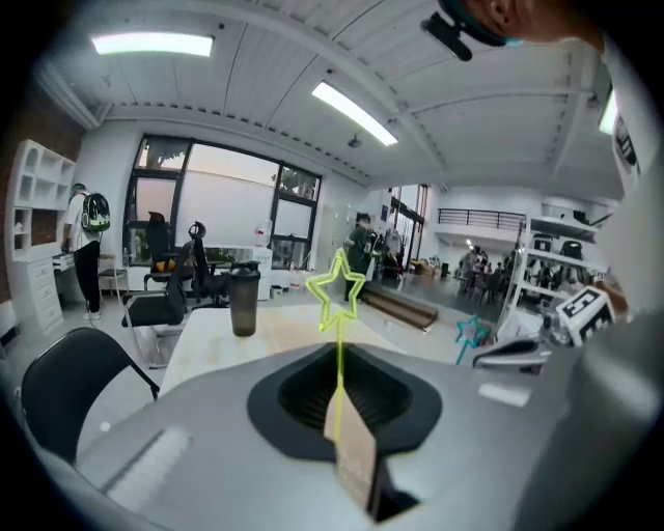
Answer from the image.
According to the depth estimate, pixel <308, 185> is 3.1 m from the camera.
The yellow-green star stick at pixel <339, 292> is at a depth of 3.2 m.
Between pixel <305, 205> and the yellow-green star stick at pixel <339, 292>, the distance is 2.0 m.
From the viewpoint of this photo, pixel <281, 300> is 2.5 m away.
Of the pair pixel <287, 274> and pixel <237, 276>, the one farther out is pixel <287, 274>.
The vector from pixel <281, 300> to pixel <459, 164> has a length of 3.9 m.
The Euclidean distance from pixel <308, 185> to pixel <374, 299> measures 2.7 m.
